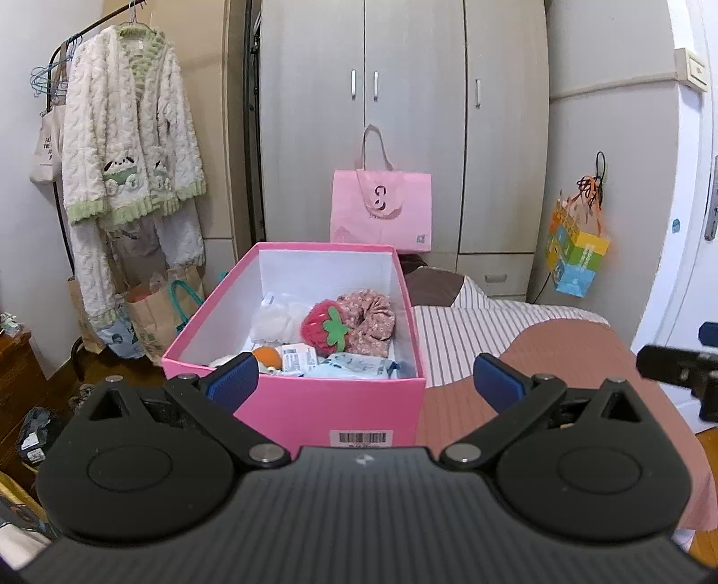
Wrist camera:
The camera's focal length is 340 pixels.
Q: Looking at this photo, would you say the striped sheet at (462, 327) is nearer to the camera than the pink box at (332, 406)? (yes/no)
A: no
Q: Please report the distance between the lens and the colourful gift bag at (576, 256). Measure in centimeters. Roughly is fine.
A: 78 centimeters
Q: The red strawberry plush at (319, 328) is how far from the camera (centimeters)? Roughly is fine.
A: 38 centimeters
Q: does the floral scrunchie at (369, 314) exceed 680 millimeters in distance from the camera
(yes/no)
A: no
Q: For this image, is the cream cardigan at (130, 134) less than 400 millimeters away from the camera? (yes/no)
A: no
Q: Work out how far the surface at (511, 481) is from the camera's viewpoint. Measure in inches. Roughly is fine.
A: 2 inches
